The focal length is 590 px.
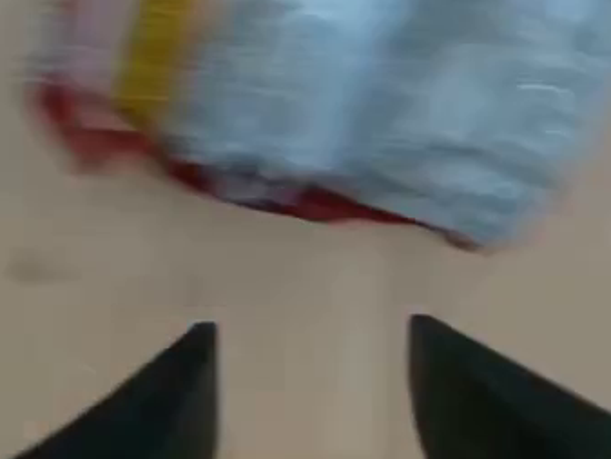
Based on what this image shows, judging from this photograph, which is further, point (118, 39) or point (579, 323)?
point (579, 323)

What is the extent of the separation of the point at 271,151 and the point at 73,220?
0.053 metres

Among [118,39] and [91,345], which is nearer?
[118,39]

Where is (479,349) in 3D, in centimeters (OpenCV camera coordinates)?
(2.7, 1.9, 9.2)

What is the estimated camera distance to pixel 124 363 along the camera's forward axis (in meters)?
0.163

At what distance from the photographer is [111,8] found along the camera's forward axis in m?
0.125

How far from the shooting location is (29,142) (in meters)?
0.135

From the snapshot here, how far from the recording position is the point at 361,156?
5.48 inches

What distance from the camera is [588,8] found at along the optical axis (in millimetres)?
139

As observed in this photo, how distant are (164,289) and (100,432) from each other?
94 millimetres

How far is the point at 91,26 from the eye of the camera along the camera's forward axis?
0.126 metres

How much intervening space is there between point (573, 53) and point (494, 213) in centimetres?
4.0

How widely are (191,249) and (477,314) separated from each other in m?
0.084

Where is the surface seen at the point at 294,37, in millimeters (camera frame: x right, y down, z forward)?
(-3, -42, 131)

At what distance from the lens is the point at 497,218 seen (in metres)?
0.154

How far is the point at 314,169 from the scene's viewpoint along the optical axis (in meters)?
0.139

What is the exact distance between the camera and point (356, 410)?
0.180 metres

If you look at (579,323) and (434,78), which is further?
(579,323)

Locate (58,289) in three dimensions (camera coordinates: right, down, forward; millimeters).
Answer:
(-65, 16, 150)

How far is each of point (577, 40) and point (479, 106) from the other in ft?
0.087

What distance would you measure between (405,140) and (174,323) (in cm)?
7.8
